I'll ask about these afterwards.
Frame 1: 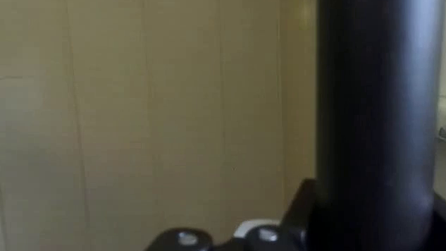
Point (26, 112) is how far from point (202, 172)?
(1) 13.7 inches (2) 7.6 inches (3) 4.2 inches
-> (2)
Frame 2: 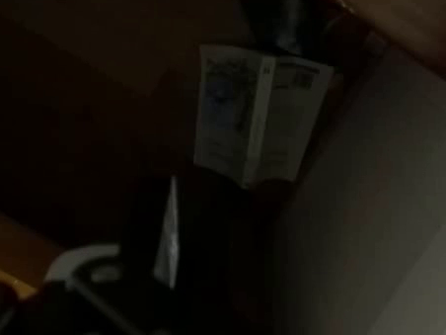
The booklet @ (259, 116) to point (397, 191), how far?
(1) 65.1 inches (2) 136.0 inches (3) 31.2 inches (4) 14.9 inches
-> (4)
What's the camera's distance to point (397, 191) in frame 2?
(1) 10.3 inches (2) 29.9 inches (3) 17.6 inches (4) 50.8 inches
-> (2)
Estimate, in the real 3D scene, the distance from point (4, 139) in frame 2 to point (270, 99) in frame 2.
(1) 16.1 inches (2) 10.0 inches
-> (1)
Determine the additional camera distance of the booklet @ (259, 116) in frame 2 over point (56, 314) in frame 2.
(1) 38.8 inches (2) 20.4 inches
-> (1)
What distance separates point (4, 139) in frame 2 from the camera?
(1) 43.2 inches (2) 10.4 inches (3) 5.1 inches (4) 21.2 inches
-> (1)
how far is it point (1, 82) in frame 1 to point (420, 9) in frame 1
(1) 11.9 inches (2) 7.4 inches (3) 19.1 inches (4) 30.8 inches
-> (3)
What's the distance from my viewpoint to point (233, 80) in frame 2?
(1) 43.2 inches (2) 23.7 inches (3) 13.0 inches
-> (1)
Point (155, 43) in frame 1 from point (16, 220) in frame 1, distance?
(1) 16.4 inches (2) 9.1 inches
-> (2)
